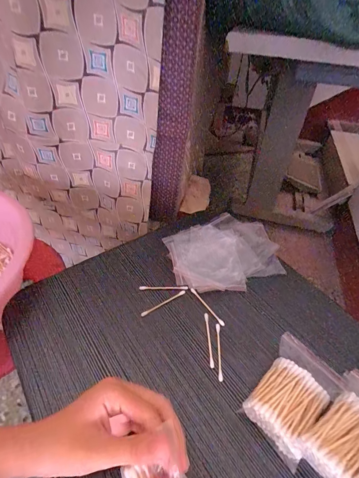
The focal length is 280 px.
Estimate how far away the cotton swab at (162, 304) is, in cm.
38.9
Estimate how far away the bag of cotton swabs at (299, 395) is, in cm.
29.9
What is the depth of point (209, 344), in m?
0.35
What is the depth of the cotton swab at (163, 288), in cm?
40.4
